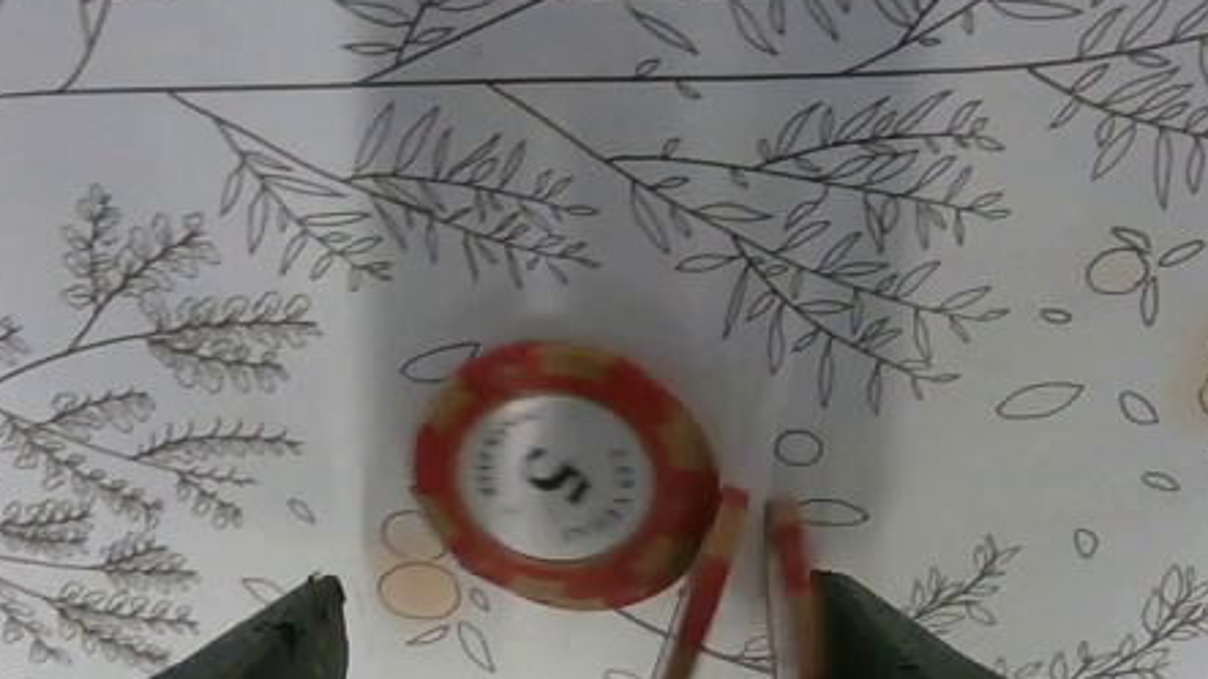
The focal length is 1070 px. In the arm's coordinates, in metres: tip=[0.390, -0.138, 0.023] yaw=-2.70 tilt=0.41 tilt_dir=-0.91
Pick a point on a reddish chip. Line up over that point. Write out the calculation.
Reddish chip: pixel (565, 481)
Where the gripper would land: (575, 587)
Error right in the image: about -0.001 m
Error up in the image: about 0.017 m
Image right, in the arm's axes = (cos(yaw), sin(yaw)) = (cos(-2.70), sin(-2.70)) = (-0.904, -0.427)
Image up, in the arm's axes = (-sin(yaw), cos(yaw)) = (0.427, -0.904)
Move = error right * image right + error up * image up = -0.001 * (-0.904, -0.427) + 0.017 * (0.427, -0.904) = (0.008, -0.015) m
Target = tip + move = (0.390, -0.138) + (0.008, -0.015) = (0.398, -0.153) m
Distance to move = sqrt(0.008^2 + (-0.015)^2) = 0.017 m
Already lined up (within 0.02 m)? 0.017 < 0.02, so yes
